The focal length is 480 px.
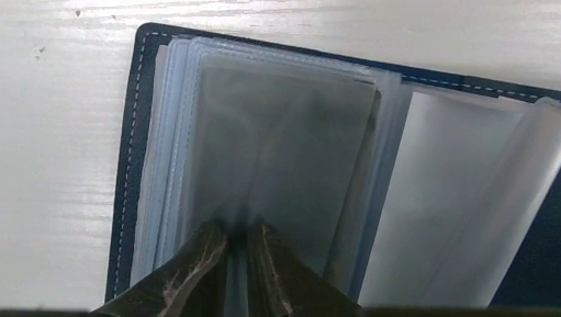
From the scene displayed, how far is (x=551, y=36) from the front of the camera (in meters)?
0.154

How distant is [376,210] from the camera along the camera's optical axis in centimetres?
16.1

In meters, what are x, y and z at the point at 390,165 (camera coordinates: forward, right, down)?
(0.158, 0.036, 0.002)

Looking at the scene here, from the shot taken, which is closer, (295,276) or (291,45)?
(295,276)

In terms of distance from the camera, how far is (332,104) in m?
0.151

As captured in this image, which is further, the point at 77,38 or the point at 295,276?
the point at 77,38

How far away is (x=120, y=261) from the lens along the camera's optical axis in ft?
0.538

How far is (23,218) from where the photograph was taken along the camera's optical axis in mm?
162

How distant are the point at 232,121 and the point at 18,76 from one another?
0.075 m

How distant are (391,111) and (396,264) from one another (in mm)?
53

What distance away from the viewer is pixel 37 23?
0.495ft

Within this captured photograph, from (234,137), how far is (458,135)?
72 millimetres

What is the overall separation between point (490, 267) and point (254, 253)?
83mm

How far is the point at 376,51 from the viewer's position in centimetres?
15.4

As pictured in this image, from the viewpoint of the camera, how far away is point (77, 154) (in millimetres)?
158

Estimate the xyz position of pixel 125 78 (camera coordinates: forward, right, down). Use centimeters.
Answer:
(15.4, -5.1, -2.6)

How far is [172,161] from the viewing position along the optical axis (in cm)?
15.5

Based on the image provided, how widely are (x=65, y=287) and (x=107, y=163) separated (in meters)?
0.050

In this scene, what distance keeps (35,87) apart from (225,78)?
6.6 cm

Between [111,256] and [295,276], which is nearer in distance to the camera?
[295,276]

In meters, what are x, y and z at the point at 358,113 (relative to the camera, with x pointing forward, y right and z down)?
(0.153, 0.024, -0.014)
